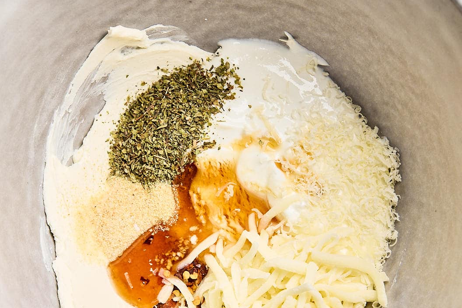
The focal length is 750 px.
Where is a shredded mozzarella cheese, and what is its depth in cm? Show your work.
Position in the image: (288, 306)
Endpoints: (183, 306), (386, 304)
Span in the image = √((386 − 183)² + (306 − 304)²) = 203 px
True span ≈ 8.6 cm
Distance from the camera = focal length × true span / span in the image = 750 × 8.6 / 203 = 31.8 cm
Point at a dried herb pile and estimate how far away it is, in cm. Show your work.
Position in the image: (170, 121)
Endpoints: (120, 175), (226, 63)
Span in the image = √((226 − 120)² + (175 − 63)²) = 154 px
True span ≈ 6.9 cm
Distance from the camera = focal length × true span / span in the image = 750 × 6.9 / 154 = 33.6 cm
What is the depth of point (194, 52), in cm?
33.7
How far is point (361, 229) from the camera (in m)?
0.329
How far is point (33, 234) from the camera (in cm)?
32.2
